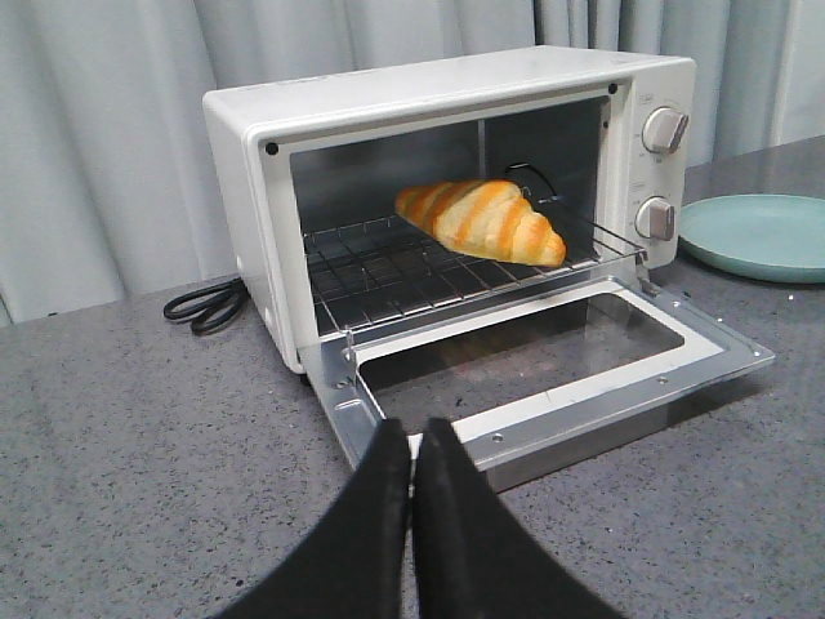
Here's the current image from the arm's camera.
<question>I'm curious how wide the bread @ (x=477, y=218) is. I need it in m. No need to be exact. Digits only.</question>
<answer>0.06</answer>
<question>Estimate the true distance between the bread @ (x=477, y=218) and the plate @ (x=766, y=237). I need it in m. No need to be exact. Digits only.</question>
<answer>0.37</answer>
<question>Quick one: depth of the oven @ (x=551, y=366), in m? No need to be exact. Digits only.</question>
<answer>0.49</answer>
